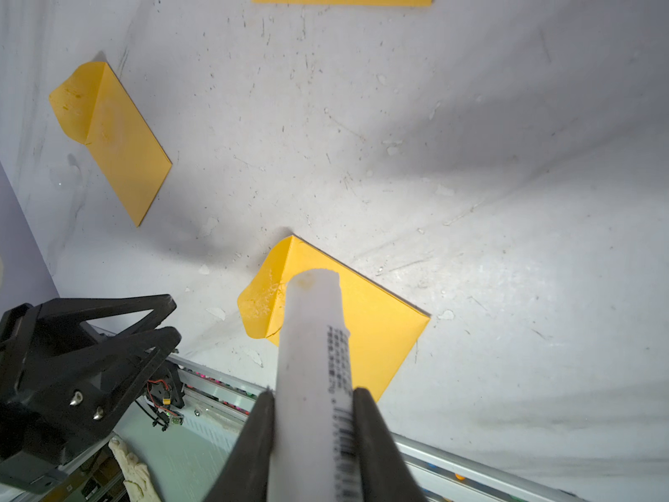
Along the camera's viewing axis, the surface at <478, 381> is 192 millimeters out.
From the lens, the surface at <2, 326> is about 172 millimeters away.
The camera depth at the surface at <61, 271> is 470 millimeters.
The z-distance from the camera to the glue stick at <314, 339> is 92 millimeters.
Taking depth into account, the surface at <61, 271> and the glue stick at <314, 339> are 620 millimeters apart.
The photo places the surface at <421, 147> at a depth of 160 millimeters.
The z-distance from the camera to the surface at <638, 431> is 163 millimeters.
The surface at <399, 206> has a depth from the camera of 175 millimeters.
